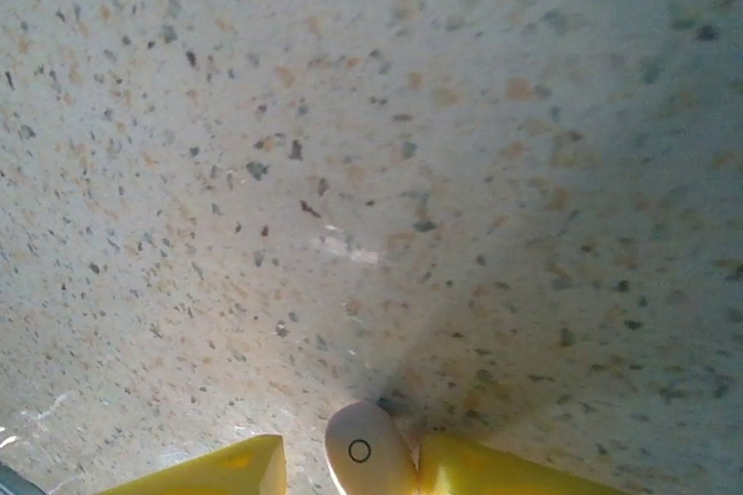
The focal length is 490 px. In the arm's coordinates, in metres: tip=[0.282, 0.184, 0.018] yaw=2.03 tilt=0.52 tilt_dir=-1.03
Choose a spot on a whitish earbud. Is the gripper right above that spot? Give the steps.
Whitish earbud: at (370, 458)
Spot straight below the gripper: (351, 459)
Offset right in the picture ≈ 0.004 m
Offset up in the picture ≈ 0.002 m
Picture right, in the arm's axes = (cos(yaw), sin(yaw)) = (cos(2.03), sin(2.03)) = (-0.443, 0.896)
Picture up, in the arm's axes = (-sin(yaw), cos(yaw)) = (-0.896, -0.443)
Move = offset right · picture right + offset up · picture up = 0.004 · (-0.443, 0.896) + 0.002 · (-0.896, -0.443) = (-0.004, 0.003) m
New position = tip + move = (0.282, 0.184) + (-0.004, 0.003) = (0.278, 0.187) m
Length of the move = √((-0.004)² + 0.003²) = 0.005 m
Lined up (within 0.02 m)? 0.005 < 0.02, so yes
